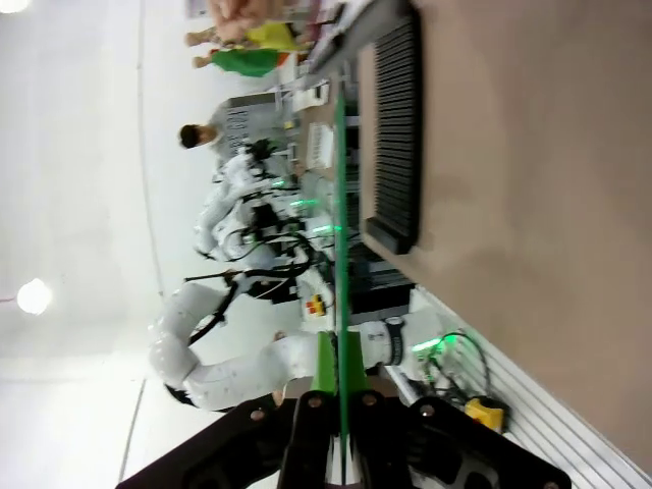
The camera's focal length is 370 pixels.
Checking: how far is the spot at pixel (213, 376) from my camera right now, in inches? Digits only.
31.0

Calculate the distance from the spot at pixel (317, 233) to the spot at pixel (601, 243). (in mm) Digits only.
1689

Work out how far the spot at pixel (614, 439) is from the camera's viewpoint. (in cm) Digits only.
25.3

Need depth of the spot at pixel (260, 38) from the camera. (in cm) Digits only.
323.8

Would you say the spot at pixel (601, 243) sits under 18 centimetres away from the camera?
No.

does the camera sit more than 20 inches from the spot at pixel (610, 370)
No.

